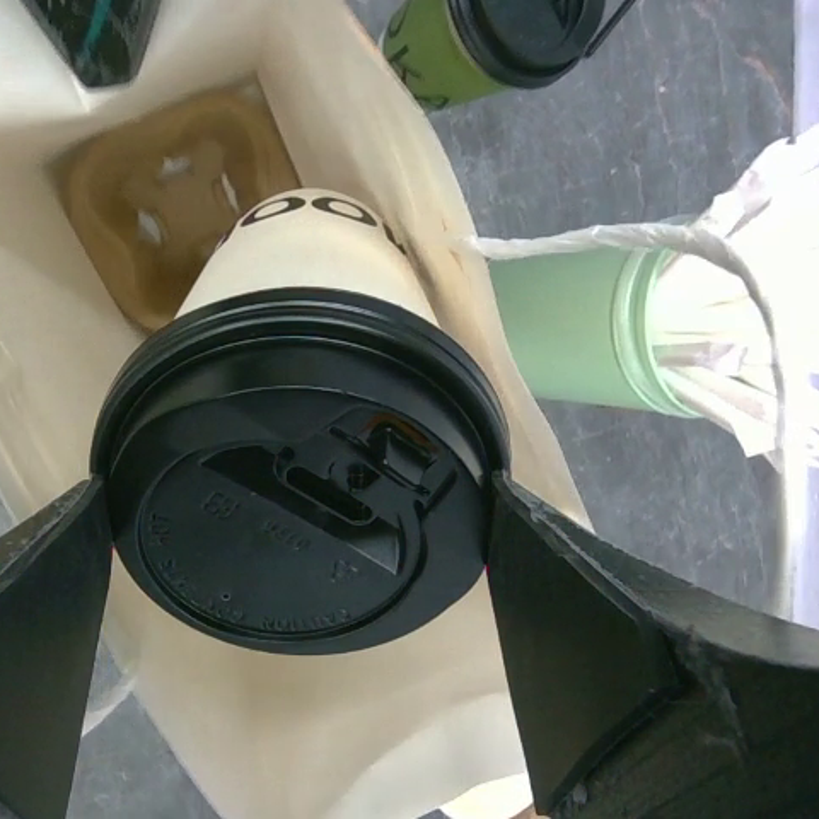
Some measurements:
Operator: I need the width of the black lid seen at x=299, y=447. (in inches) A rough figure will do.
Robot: 3 inches
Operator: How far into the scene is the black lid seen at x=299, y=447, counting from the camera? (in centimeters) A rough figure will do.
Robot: 14 centimeters
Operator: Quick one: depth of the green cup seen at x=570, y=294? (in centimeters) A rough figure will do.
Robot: 42 centimeters
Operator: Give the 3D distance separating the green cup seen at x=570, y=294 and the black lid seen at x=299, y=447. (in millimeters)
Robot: 327 millimeters
